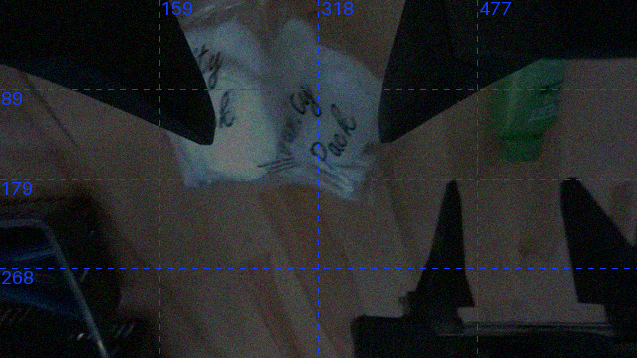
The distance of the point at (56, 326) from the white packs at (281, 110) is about 22.6 cm.
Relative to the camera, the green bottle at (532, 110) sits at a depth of 18.2 cm.
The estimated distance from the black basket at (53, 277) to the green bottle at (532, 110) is 32.1 cm.
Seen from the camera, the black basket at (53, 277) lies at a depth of 21.7 cm.
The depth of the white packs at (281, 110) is 16.4 cm.
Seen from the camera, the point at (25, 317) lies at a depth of 23.2 cm.
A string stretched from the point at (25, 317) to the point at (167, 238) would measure 11.8 cm.
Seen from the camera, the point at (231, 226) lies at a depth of 23.0 cm.
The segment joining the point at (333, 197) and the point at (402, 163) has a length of 5.3 cm.
